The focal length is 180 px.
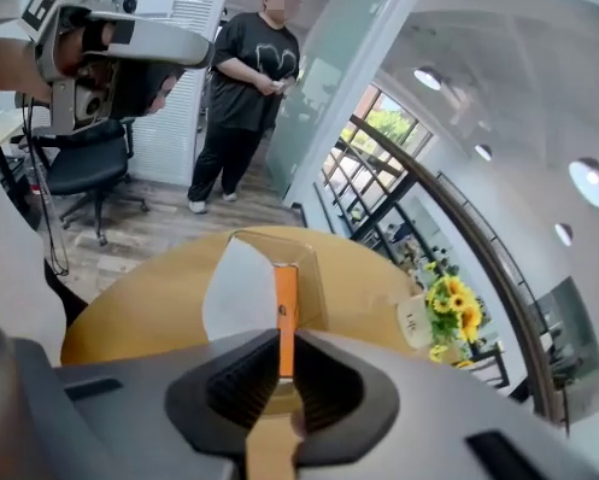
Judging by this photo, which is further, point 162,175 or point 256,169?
point 256,169

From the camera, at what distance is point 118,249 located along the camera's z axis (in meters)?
0.83

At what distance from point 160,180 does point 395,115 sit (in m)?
5.29

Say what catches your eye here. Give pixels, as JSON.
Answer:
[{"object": "white packet", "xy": [239, 291]}, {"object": "orange packet", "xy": [286, 303]}]

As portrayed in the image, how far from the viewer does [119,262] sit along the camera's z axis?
79.4 centimetres

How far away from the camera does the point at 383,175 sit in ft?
16.86

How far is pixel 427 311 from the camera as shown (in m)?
0.32

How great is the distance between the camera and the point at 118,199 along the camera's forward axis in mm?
1008

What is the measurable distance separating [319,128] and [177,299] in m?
1.35

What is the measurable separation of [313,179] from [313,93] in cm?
69.7

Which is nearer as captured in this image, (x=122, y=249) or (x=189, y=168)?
(x=122, y=249)

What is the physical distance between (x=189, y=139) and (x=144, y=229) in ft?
2.45

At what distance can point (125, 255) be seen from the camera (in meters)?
0.84

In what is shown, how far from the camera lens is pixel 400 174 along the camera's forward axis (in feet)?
17.21

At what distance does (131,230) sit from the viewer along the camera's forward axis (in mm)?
940

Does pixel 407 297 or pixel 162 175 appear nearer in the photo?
pixel 407 297

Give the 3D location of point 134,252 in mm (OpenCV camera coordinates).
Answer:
(-1028, 79, 875)

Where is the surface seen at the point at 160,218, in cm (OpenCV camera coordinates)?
(-99.9, -15.6, 109.6)
